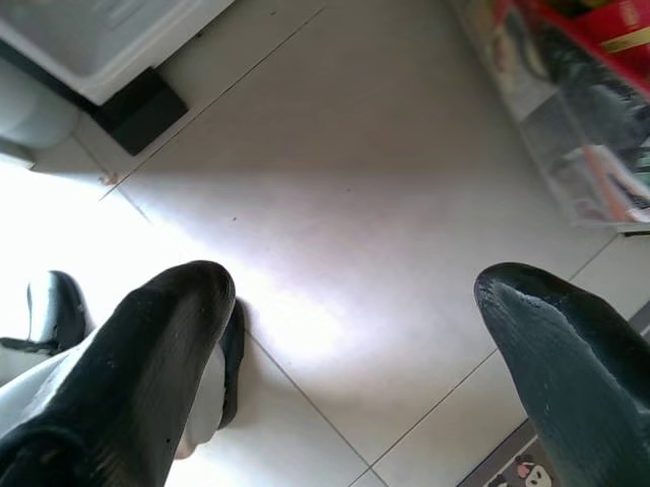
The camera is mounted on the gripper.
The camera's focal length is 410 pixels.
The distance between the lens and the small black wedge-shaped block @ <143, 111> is 22.7 inches.
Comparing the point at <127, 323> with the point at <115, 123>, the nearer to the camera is the point at <127, 323>.
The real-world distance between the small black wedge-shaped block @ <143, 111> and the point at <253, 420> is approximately 19.0 inches.
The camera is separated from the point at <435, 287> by 24.7 inches.
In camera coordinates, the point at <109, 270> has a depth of 24.0 inches.
